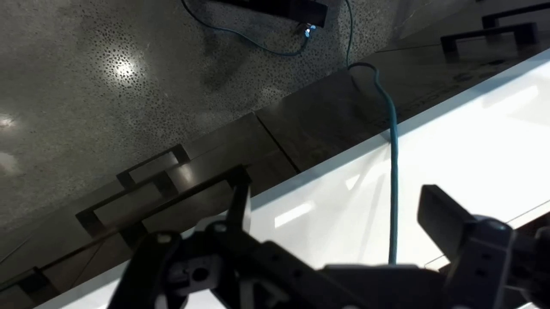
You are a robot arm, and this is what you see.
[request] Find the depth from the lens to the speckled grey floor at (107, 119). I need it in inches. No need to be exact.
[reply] It's roughly 46 inches from the lens.
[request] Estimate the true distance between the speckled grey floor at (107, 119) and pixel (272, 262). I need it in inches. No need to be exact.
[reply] Around 49 inches, point to point.
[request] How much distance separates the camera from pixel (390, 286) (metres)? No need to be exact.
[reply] That's 0.09 metres.
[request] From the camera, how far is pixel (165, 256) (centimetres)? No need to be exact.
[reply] Maybe 10 centimetres.
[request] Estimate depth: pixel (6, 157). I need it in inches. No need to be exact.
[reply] Depth: 45 inches.
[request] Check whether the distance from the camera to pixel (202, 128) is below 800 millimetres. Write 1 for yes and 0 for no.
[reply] 0
